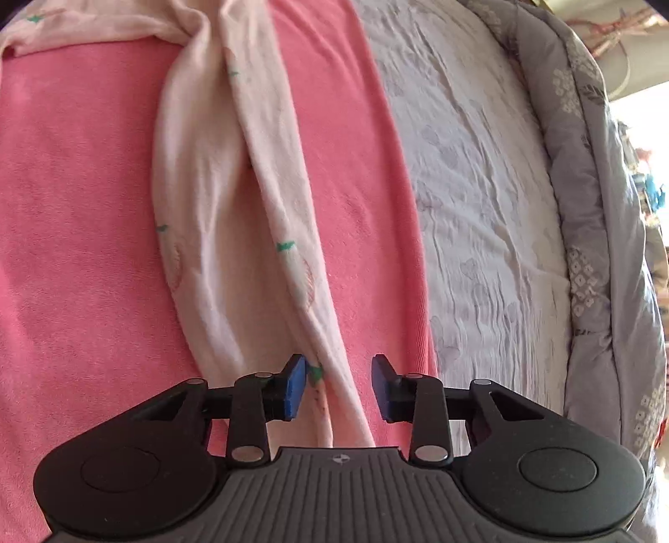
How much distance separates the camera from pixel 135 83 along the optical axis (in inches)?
5.17

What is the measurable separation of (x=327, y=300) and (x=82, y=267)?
0.411ft

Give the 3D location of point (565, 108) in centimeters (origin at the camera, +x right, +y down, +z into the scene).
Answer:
(49.5, -39.7, 47.5)

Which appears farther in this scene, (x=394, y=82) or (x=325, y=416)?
(x=394, y=82)

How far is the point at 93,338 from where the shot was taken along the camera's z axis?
0.115m

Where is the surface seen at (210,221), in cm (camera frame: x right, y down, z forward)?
(-6.5, -3.3, 14.3)

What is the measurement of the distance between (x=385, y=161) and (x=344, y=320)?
13.7cm

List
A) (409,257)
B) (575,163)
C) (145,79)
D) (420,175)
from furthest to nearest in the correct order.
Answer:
(575,163) → (420,175) → (409,257) → (145,79)

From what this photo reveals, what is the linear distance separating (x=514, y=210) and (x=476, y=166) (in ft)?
0.315

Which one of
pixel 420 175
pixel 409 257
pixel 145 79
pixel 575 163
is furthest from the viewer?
pixel 575 163

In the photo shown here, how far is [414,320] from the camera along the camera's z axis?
9.16 inches

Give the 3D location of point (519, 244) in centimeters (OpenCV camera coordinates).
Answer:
(24.0, -6.0, 37.6)

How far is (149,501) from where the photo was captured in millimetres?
38

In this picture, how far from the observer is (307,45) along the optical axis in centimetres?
21.4

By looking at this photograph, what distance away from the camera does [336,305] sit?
20.2 cm

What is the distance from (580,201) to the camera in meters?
0.475

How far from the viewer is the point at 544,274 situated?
42.2 cm

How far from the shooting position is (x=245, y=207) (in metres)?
0.157

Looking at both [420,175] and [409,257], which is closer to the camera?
[409,257]

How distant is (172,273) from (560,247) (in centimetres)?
62.7

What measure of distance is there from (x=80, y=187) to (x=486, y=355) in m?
0.365

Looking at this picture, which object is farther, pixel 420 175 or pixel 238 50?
pixel 420 175

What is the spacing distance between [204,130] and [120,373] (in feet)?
0.436
